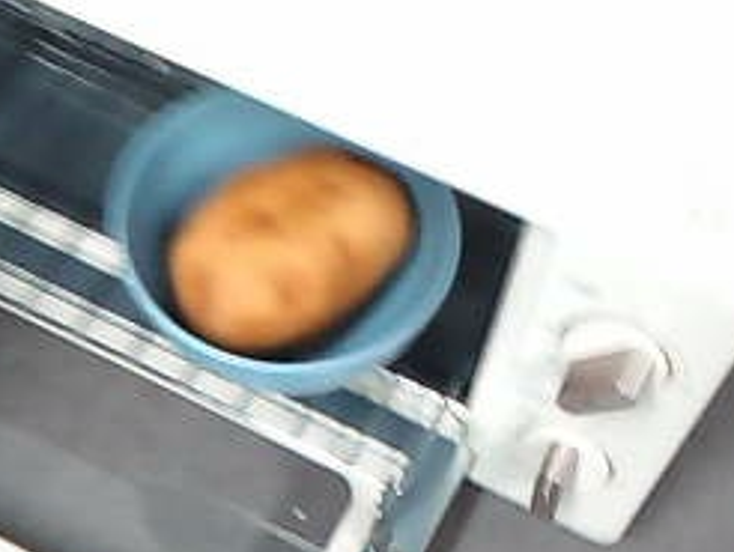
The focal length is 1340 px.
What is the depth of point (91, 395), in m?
0.583
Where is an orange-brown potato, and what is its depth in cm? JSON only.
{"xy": [293, 249], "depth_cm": 45.7}
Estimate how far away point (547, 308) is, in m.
0.424
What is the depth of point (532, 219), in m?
0.398
